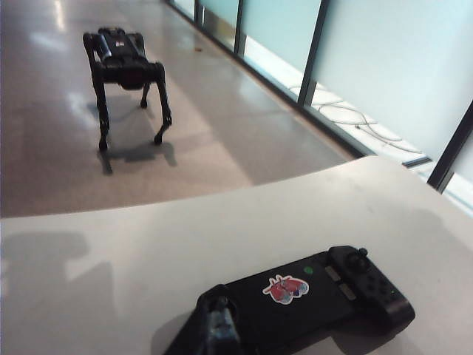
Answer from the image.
Still short of the red cartoon sticker after the jaws advance 3 in straight ahead?
[a] Yes
[b] No

a

Measure the sideways offset of the red cartoon sticker from the jaws.
[a] right by 2.1 in
[b] left by 2.1 in

a

